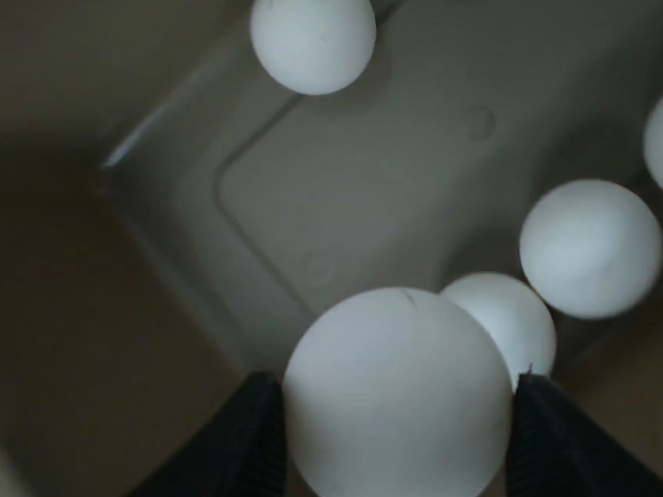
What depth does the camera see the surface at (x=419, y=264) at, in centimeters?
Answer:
23.6 cm or so.
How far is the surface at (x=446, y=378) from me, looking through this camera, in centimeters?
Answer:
10.4 cm or so.
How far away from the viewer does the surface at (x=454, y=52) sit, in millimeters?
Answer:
238 mm.
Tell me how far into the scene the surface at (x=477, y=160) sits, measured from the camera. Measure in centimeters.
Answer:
The camera is 23.3 cm from the surface at (x=477, y=160).
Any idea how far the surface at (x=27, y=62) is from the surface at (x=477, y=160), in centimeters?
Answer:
Estimated: 14.1 cm.
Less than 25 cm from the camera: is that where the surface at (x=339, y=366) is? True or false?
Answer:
true
